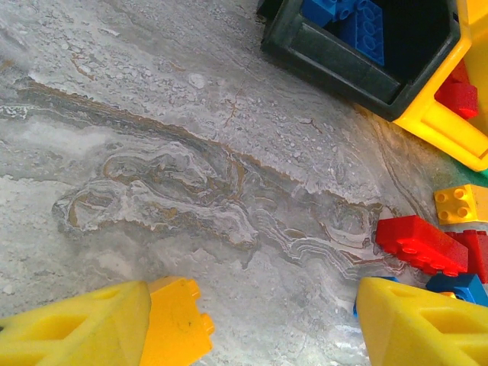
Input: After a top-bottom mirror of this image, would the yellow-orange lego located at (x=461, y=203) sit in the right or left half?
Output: Right
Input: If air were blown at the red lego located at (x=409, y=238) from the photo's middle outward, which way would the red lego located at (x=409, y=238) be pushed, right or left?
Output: Right
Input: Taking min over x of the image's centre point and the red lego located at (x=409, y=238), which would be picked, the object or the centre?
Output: The centre
